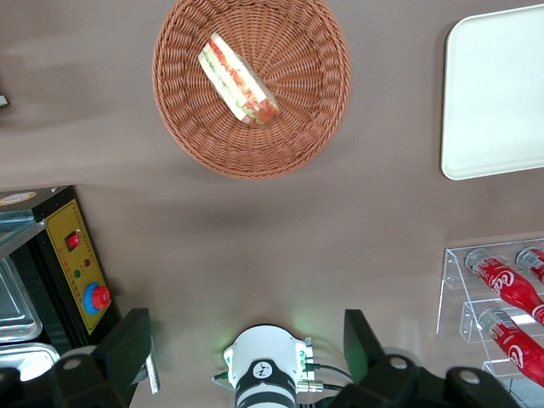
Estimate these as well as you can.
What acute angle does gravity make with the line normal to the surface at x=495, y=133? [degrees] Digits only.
0
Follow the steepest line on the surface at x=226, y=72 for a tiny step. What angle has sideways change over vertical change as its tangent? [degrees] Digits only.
46
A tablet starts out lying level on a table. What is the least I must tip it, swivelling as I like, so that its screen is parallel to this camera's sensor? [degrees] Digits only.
22
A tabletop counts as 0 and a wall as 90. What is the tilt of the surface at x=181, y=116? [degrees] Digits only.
59
